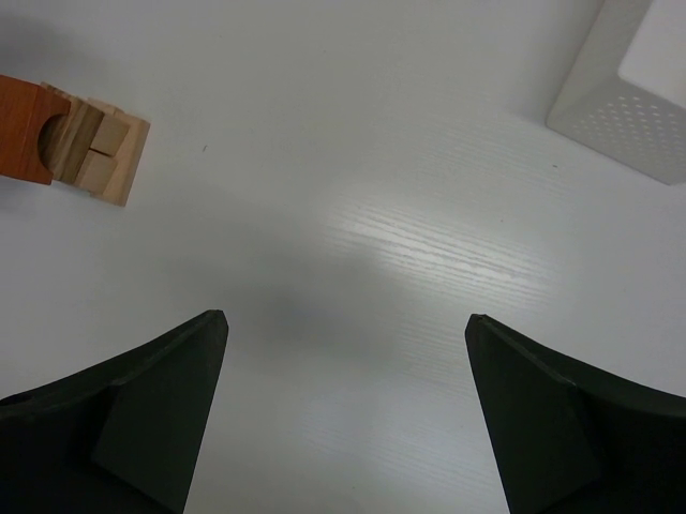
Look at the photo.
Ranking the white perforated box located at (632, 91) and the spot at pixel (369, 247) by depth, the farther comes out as the spot at pixel (369, 247).
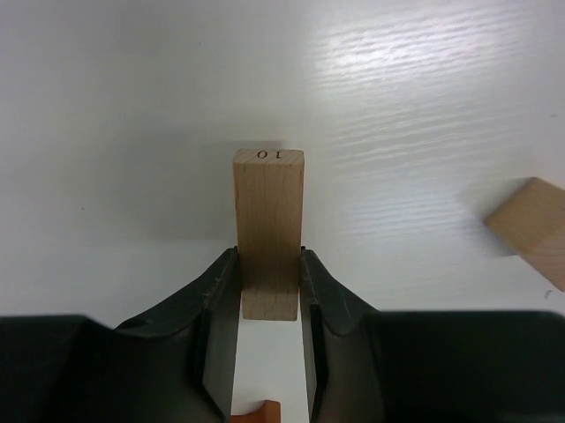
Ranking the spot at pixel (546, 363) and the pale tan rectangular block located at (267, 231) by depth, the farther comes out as the pale tan rectangular block located at (267, 231).
